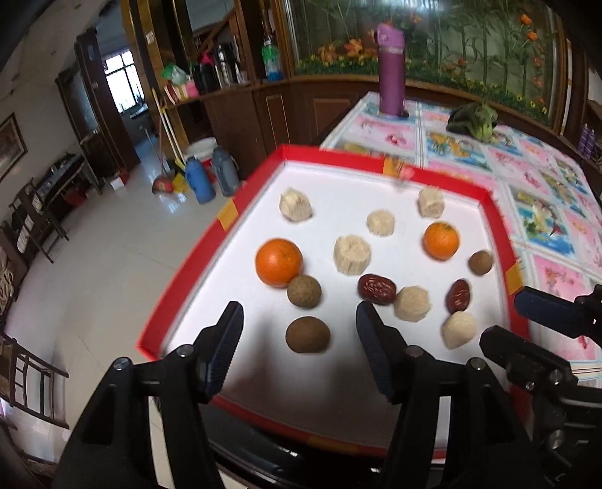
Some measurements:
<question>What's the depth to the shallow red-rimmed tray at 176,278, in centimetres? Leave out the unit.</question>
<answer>14.8</answer>
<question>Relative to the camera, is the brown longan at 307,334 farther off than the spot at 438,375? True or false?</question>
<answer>True</answer>
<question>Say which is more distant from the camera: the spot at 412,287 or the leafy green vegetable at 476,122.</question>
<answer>leafy green vegetable at 476,122</answer>
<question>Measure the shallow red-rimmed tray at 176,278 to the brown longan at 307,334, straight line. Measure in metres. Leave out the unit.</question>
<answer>0.099</answer>
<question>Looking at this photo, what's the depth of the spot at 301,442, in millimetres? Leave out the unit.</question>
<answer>82</answer>
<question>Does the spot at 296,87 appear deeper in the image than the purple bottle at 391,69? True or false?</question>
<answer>True</answer>
